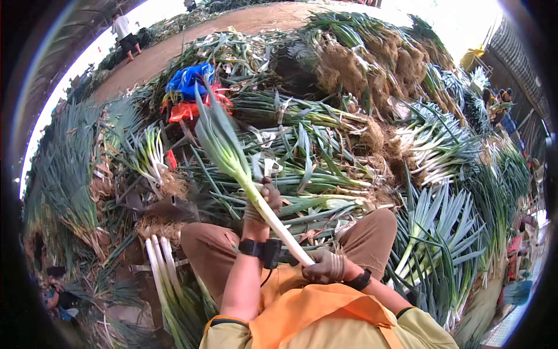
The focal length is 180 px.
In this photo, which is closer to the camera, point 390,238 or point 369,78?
point 390,238

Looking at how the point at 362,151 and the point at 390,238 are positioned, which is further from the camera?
the point at 362,151

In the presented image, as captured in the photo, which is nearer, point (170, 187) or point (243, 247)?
point (243, 247)

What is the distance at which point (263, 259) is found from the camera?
37.4 centimetres

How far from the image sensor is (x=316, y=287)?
286 millimetres

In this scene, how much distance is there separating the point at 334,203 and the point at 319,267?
0.474 metres

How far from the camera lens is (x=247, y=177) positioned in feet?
1.353

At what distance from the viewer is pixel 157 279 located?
560mm

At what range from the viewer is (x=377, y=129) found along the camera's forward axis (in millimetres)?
972

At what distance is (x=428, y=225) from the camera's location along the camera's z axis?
0.632 m

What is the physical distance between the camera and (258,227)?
1.313ft

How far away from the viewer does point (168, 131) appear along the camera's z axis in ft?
3.366

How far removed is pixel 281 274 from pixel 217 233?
243mm

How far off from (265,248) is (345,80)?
1.278m

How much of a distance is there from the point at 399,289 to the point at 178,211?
1.021m

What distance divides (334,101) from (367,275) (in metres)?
1.208

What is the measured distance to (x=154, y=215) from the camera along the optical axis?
0.685 metres

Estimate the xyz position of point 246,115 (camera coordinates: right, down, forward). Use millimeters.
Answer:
(-260, -433, 1135)

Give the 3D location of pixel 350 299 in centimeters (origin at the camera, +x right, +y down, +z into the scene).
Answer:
(8.7, 16.1, 19.0)

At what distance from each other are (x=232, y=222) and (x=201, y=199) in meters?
0.323

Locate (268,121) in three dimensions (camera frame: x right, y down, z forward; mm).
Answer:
(-106, -364, 1085)

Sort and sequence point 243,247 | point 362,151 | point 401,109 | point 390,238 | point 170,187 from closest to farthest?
1. point 243,247
2. point 390,238
3. point 170,187
4. point 362,151
5. point 401,109

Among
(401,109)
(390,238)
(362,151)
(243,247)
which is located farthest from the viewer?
(401,109)
